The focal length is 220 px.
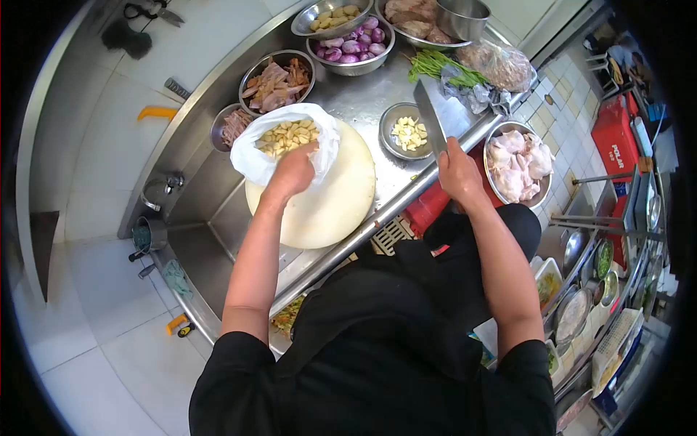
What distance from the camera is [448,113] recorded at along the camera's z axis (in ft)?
1.922

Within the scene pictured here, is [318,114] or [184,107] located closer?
[318,114]

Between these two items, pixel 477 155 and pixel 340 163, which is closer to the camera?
pixel 340 163

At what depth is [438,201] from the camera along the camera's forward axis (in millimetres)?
931

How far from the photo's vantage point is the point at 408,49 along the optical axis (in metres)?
0.579

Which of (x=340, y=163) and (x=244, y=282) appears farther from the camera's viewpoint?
(x=340, y=163)

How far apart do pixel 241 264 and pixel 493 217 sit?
0.438 m

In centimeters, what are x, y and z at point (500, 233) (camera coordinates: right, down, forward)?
(24.9, 1.6, 29.6)

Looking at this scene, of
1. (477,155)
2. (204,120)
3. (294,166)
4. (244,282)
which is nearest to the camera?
(244,282)

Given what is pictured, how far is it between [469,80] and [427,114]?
13.64 inches

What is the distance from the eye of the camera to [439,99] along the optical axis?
58.4cm

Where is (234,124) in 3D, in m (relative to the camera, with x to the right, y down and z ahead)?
(-0.367, -0.326, 0.613)

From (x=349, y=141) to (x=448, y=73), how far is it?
1.386 feet

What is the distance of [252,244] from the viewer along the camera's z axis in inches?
14.37

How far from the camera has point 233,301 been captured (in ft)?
1.154

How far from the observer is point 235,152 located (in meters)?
0.454

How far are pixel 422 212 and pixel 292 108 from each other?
0.640 metres

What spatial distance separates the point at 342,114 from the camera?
0.623m

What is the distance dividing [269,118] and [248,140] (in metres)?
0.073

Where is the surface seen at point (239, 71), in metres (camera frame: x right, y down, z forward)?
(-0.352, -0.501, 0.545)

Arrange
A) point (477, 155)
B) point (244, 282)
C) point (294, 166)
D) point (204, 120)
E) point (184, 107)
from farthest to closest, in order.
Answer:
point (477, 155) → point (204, 120) → point (184, 107) → point (294, 166) → point (244, 282)

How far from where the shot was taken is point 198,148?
0.689 meters

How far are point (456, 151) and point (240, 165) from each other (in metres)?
0.450
